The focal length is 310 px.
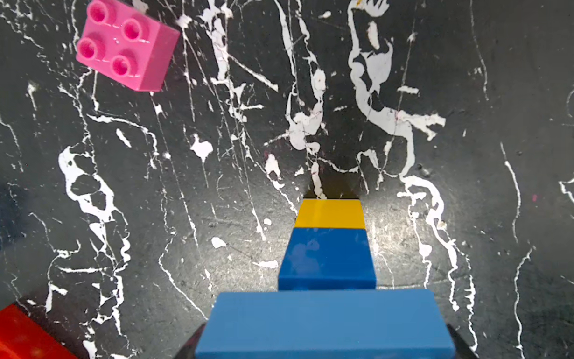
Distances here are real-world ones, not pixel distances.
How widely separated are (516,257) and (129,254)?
0.224m

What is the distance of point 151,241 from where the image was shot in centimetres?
19.9

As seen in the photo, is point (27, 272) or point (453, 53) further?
point (27, 272)

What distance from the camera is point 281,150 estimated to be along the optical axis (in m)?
0.173

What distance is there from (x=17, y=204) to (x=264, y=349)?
0.663 feet

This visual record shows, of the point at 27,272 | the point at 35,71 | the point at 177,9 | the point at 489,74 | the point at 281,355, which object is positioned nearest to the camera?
the point at 281,355

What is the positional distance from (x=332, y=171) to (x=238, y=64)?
7.2cm

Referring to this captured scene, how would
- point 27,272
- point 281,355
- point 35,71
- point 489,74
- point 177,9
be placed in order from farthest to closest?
1. point 27,272
2. point 35,71
3. point 177,9
4. point 489,74
5. point 281,355

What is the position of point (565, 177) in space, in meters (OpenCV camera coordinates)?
(0.151, -0.001, 0.149)

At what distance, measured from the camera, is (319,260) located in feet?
0.369

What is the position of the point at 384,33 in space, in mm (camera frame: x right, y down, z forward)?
(50, -69, 149)

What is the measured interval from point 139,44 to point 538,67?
19.6 cm

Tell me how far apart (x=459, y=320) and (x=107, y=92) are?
0.763 ft

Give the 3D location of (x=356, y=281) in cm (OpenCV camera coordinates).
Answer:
(2.4, 3.2, 10.4)

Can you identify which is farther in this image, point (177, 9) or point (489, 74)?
point (177, 9)

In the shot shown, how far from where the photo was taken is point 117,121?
0.608 ft

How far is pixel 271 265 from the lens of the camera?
7.46 inches

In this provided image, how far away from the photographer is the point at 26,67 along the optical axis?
187 mm

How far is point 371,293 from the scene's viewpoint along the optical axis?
8.4 cm

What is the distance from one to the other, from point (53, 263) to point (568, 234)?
30.0cm

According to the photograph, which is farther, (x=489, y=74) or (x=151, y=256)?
(x=151, y=256)

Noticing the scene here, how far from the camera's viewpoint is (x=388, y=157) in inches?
6.43

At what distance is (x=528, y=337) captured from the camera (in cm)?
17.4
